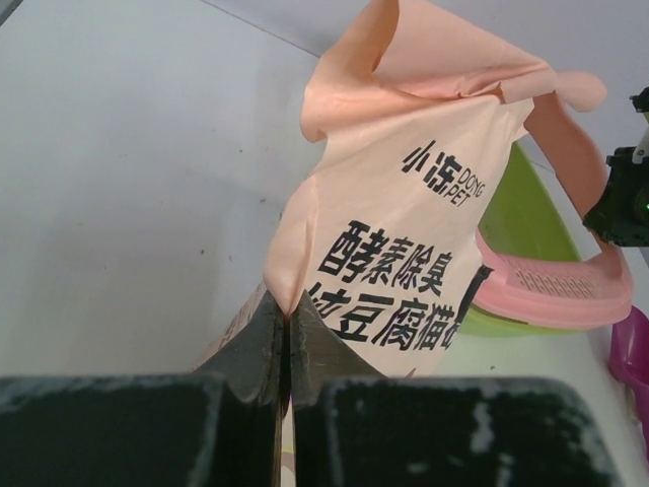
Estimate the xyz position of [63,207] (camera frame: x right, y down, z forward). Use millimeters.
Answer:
(-230, -32, 366)

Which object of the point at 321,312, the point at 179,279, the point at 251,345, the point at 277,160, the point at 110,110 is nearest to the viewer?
the point at 251,345

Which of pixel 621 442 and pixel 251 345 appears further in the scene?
pixel 621 442

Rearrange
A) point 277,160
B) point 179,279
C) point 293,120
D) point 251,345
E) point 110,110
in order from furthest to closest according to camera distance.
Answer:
point 293,120 → point 277,160 → point 110,110 → point 179,279 → point 251,345

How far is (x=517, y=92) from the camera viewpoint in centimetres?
15.0

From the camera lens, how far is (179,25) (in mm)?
573

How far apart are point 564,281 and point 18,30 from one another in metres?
0.624

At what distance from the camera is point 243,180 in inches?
19.11

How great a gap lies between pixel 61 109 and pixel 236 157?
185 millimetres

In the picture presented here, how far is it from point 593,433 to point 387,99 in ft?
0.370

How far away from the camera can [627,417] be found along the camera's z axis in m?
0.601

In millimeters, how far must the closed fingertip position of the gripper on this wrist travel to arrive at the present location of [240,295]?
271

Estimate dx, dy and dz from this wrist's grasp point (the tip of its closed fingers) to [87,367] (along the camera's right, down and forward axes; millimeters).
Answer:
(-166, 75, 164)

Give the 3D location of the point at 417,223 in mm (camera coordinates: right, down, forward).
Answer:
(35, -8, 169)

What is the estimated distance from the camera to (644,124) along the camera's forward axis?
0.833m

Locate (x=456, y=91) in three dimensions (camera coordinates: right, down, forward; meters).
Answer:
(0.042, -0.048, 0.141)

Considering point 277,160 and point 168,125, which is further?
point 277,160

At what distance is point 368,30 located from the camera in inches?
4.51

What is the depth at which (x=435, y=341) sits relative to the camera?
0.235m

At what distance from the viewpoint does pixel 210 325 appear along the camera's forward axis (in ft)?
1.243

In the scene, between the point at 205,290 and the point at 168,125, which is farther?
the point at 168,125

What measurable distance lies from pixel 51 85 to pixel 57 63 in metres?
0.036

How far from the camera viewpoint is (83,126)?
0.419 meters

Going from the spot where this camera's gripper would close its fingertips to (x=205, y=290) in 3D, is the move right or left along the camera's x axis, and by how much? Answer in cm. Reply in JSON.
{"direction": "left", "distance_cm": 9.7}

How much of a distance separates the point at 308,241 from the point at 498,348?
0.490m

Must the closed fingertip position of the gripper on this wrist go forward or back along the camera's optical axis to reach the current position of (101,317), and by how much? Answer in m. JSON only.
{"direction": "forward", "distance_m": 0.188}

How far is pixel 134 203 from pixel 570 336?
59.5 cm
